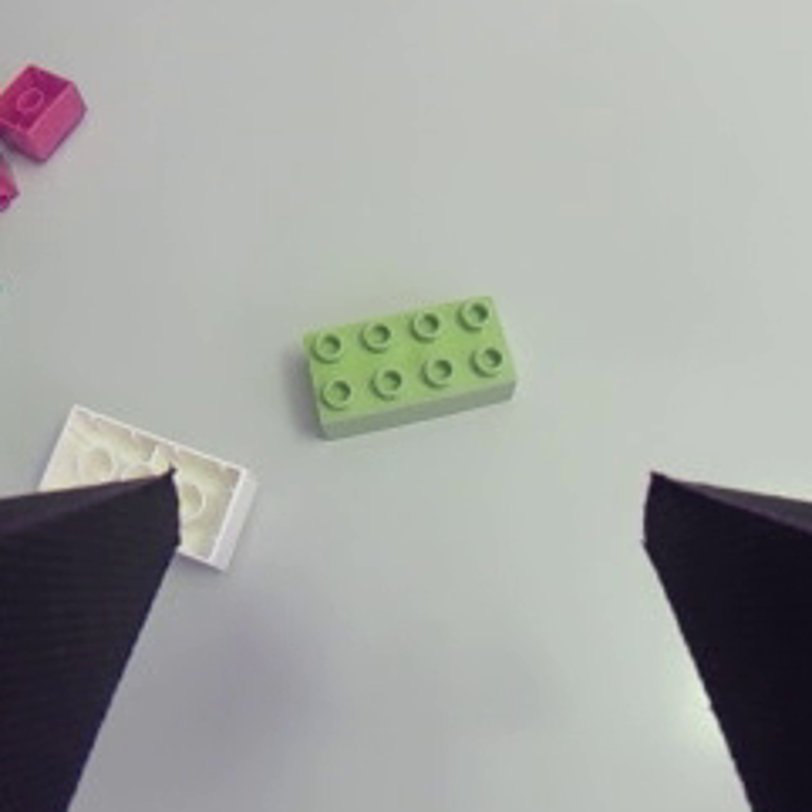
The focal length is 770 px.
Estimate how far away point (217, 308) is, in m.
0.27
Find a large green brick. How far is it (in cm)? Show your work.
Position in the image: (419, 365)
Endpoints: (314, 387), (506, 346)
Span in pixels = √((506 - 314)² + (387 - 346)²) = 196 px
Physical span ≈ 6.0 cm
Depth = focal length · physical span / span in pixels = 770 · 6.0 / 196 = 23.6 cm
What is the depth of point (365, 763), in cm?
20.0
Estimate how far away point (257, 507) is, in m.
0.23
